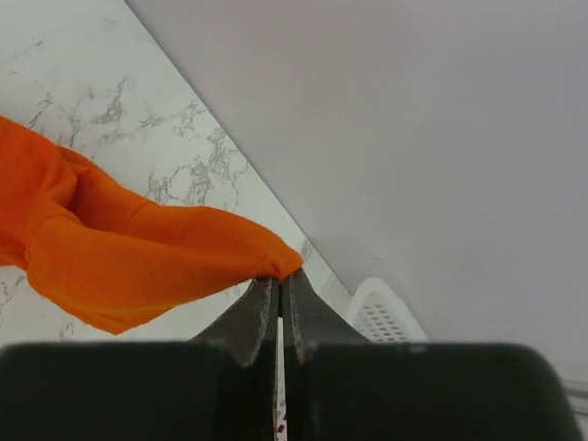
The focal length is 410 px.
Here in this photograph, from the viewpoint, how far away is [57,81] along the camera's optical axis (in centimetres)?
31.1

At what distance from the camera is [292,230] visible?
48.1 cm

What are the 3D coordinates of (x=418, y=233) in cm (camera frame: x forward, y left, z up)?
(40.3, -12.3, -1.3)

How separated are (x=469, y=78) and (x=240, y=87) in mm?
198

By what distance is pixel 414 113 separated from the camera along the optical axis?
31.2 cm

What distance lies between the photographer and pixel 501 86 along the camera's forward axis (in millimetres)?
267

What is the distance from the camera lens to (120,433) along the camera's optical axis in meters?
0.030

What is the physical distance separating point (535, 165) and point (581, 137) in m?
0.035

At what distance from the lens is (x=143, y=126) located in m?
0.359

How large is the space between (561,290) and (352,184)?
0.211 metres

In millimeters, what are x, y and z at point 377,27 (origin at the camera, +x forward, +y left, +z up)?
(277, -57, 133)

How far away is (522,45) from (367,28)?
0.323 feet

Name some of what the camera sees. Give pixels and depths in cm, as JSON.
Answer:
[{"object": "cloth", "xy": [112, 244], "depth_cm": 16.4}]

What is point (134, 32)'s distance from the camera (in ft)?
1.184

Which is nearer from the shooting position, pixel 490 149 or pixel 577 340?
pixel 490 149

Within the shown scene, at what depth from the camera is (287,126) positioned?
1.253 ft

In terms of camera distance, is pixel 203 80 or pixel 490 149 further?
pixel 203 80
